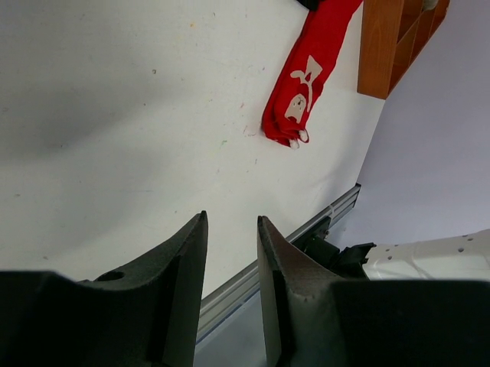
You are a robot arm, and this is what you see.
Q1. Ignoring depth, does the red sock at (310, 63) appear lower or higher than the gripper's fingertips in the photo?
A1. In the photo, the red sock at (310, 63) appears higher than the gripper's fingertips.

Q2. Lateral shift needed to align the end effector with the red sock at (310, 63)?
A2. The lateral move that lines the hand up with the red sock at (310, 63) is 0.076 m to the right.

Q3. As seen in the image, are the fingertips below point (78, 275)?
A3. No.

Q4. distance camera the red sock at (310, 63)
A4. In camera coordinates, the red sock at (310, 63) has a depth of 0.327 m.

